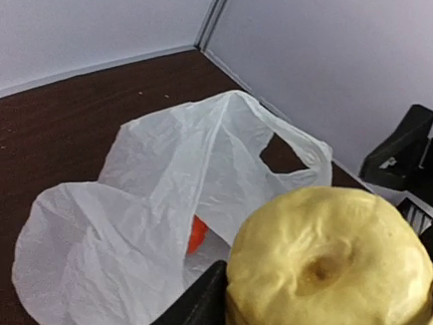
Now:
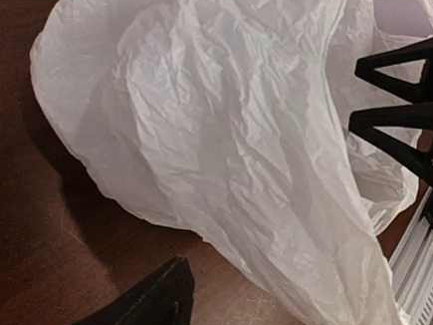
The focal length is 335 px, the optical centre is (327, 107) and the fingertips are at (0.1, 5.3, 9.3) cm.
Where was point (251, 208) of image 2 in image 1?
out of view
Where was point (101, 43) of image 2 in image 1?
[55, 264]
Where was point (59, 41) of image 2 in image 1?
[28, 267]
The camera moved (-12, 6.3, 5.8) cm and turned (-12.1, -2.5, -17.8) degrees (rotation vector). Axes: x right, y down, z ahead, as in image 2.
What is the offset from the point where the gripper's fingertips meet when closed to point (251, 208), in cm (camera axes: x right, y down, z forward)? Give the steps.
In image 1: out of view, so can't triangulate
Estimated depth ≈ 13.2 cm
Right of the camera ≈ -3.1 cm
Down from the camera ≈ 4.2 cm
From the fingertips = (right, down, depth) - fingertips = (-3.1, 4.2, 13.2) - (0.1, 5.3, 9.3) = (-3.2, -1.1, 3.9) cm
Would closing now pinch that exact spot? no
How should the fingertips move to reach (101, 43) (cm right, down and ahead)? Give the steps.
In image 1: (55, 264)
Lens distortion: too large to triangulate
Estimated depth ≈ 21.1 cm
Right of the camera ≈ -17.1 cm
Down from the camera ≈ -4.8 cm
From the fingertips = (right, down, depth) - fingertips = (-17.1, -4.8, 21.1) - (0.1, 5.3, 9.3) = (-17.2, -10.1, 11.8) cm
Would closing now pinch that exact spot? no
